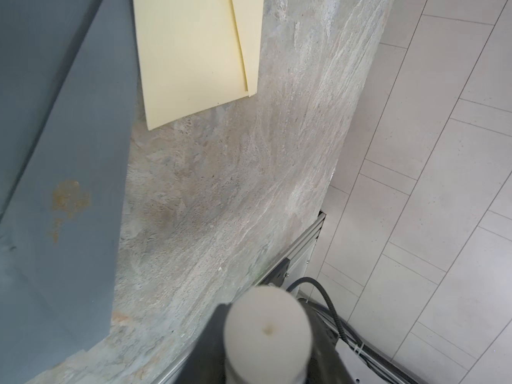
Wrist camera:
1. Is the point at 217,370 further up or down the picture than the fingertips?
down
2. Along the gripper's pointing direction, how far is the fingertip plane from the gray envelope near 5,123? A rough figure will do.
4 cm
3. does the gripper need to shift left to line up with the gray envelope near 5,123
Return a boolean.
true
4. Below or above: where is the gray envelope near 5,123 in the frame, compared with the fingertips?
above
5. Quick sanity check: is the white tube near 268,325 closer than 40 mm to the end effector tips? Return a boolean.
true
